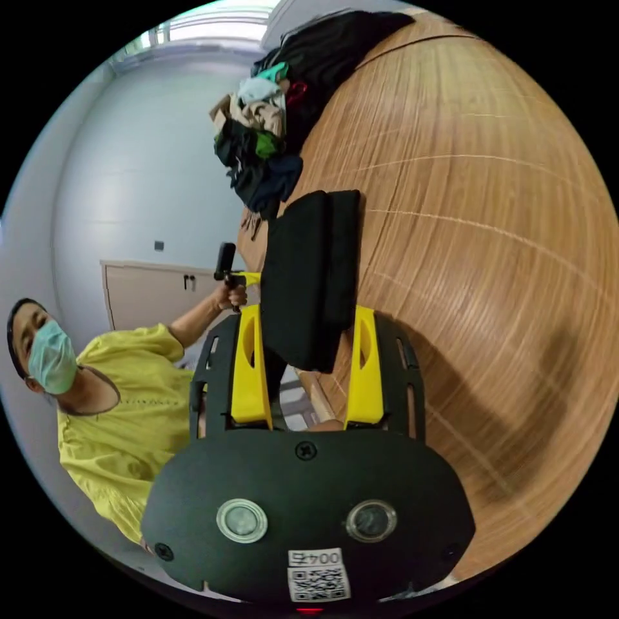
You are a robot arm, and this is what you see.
Farther one, point [276, 189] or point [233, 215]?
Answer: point [233, 215]
Compare the depth of point [367, 467] and point [223, 191]; which is closer to the camera?
Answer: point [367, 467]
Does the gap between the lens and point [182, 308] exceed 1 metre?
Answer: Yes
i need the depth for point [441, 177]
Give it in metres. Digits only.
Answer: 0.09
How far does the camera sit from point [220, 230] in metres? Digits only.
Answer: 1.54
